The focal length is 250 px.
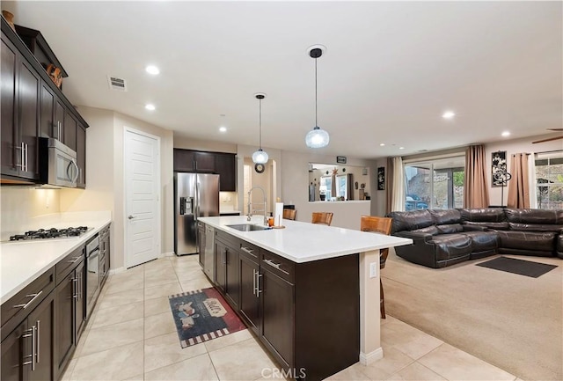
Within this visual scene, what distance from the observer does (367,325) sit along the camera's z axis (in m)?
1.87

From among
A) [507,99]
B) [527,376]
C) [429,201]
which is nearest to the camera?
[527,376]

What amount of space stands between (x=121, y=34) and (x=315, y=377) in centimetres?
308

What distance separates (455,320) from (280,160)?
5.60 meters

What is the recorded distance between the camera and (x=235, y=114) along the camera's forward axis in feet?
13.9

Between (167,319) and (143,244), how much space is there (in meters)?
2.47

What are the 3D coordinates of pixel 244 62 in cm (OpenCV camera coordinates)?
(-38, -132, 255)

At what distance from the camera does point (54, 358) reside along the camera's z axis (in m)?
1.55

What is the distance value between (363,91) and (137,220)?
169 inches

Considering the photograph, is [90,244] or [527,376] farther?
[90,244]

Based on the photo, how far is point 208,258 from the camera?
11.9 ft

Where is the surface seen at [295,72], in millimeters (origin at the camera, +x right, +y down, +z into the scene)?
(151, -1305, 2748)

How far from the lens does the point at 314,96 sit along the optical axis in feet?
11.2

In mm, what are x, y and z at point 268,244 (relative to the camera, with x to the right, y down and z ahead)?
(-99, 417, 1927)

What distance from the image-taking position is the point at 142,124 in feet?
15.1

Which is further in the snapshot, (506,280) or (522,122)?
(522,122)

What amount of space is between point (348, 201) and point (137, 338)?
7.66m

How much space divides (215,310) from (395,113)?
403 cm

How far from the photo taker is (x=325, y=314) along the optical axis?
1.72m

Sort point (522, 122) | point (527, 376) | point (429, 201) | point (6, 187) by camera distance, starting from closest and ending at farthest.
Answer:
1. point (527, 376)
2. point (6, 187)
3. point (522, 122)
4. point (429, 201)

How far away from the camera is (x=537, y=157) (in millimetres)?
5930

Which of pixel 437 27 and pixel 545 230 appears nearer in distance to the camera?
pixel 437 27

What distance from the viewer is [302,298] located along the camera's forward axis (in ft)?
5.36
